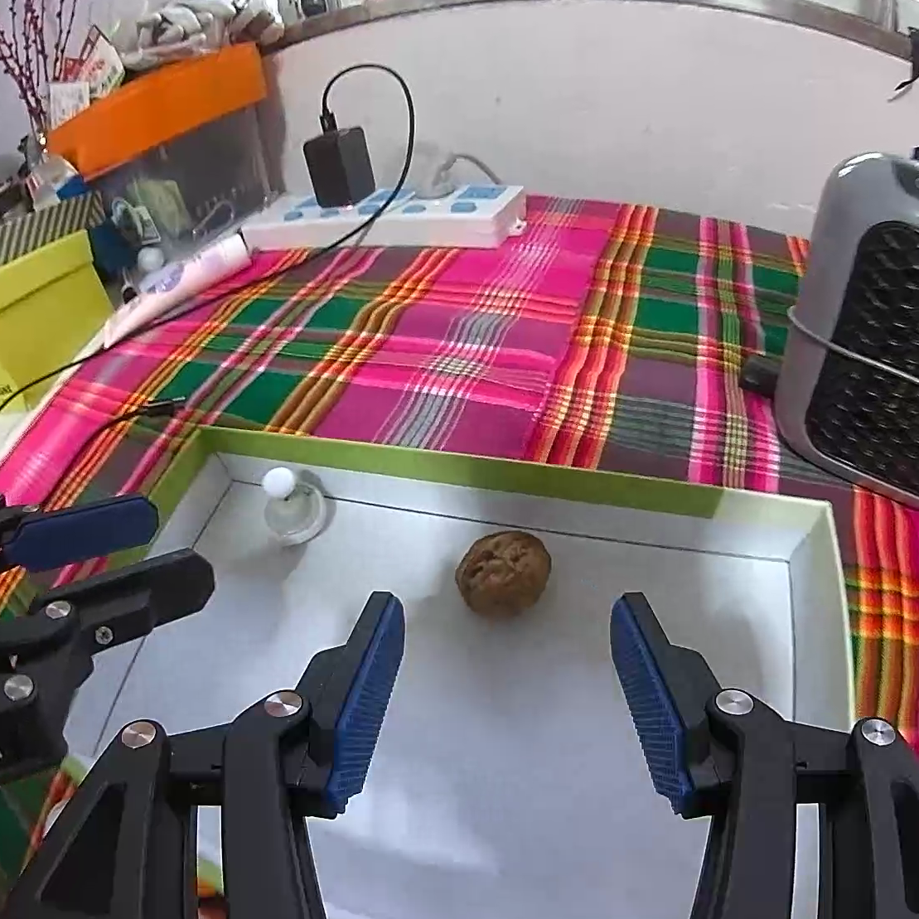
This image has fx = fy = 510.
Turn the image a quarter turn anticlockwise: which of the brown walnut @ (503,572) or the white power strip @ (391,214) is then nearer the left-hand edge?
the white power strip
Turn the image upside down: which of the brown walnut @ (503,572) or the white power strip @ (391,214) would now appear higher?
the brown walnut
